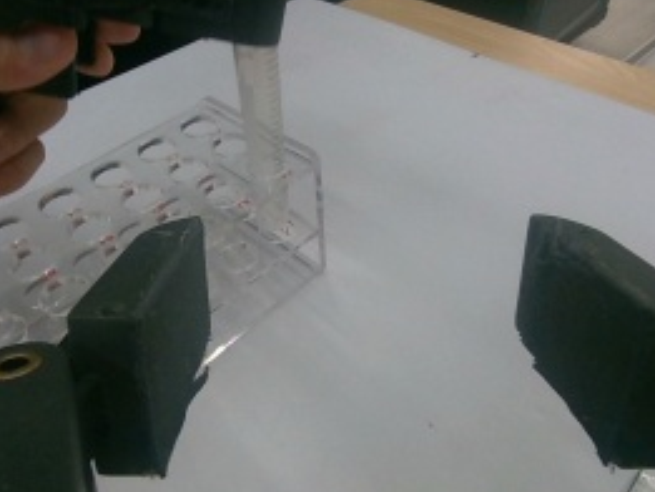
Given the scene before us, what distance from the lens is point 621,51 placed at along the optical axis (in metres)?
1.890

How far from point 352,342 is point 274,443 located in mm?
58

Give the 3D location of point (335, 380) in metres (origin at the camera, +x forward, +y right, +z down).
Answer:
(0.236, 0.003, 0.059)

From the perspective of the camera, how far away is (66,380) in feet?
0.211

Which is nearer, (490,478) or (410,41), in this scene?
(490,478)

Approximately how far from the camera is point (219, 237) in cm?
22.0

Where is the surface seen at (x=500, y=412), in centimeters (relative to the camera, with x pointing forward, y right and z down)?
(22.3, 7.1, 6.9)

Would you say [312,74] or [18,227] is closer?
[18,227]

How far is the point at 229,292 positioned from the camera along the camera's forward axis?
23.8 centimetres

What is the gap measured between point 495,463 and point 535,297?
0.137 metres

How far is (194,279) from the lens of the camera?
9.3cm

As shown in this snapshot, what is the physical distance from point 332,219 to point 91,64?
0.488 feet

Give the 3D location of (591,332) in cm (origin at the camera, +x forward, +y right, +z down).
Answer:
(8.4, 4.1, 1.3)

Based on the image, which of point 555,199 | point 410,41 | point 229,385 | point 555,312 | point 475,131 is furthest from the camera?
point 410,41

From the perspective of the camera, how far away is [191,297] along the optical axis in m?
0.091

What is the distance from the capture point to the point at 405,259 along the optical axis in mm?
285

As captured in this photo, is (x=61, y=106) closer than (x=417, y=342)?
Yes

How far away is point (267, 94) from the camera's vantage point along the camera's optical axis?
20.7 cm

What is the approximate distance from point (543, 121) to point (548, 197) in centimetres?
8.1

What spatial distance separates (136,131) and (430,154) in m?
0.202

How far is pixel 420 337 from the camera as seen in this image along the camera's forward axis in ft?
0.823

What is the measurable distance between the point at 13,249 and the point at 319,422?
13.7 cm

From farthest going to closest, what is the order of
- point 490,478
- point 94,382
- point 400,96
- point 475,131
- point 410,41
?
point 410,41 → point 400,96 → point 475,131 → point 490,478 → point 94,382
